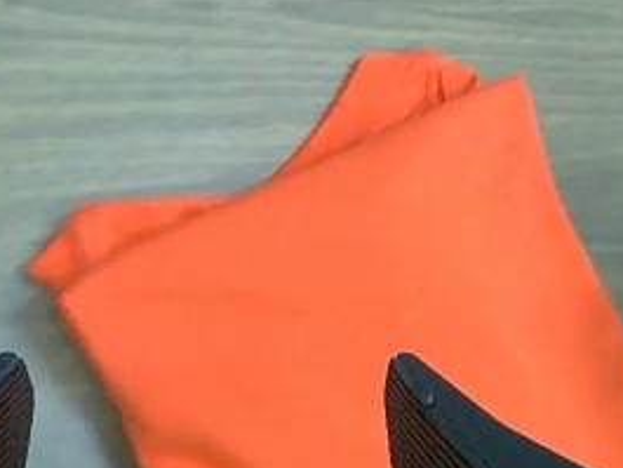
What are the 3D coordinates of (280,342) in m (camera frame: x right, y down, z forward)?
(-0.011, 0.036, 0.306)

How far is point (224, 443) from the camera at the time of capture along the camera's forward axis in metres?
0.293

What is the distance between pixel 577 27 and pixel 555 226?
0.409 feet

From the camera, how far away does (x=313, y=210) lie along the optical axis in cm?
32.6

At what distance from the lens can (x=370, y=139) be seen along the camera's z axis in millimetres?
359

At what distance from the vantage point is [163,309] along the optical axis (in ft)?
0.947

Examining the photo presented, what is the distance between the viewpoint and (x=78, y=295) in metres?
0.281

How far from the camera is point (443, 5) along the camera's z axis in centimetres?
41.9

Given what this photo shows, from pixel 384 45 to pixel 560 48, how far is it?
101 millimetres

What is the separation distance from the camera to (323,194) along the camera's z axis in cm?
33.1

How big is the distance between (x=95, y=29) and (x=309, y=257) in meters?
0.116

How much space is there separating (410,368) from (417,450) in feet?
0.059

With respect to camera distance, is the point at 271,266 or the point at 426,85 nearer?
the point at 271,266

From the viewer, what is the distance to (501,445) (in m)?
0.104

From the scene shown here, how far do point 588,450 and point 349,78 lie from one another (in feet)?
0.585

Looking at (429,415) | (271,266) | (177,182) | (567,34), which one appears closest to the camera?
(429,415)

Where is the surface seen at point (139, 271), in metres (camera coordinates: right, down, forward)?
(-0.055, 0.012, 0.291)

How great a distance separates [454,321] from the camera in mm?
345

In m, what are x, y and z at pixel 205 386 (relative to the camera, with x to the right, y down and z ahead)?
(-0.034, 0.049, 0.291)

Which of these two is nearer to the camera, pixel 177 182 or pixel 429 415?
pixel 429 415

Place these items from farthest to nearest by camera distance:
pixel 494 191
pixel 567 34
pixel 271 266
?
pixel 567 34
pixel 494 191
pixel 271 266

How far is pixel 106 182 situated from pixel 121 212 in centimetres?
2.2

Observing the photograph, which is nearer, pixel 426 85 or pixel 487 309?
pixel 487 309
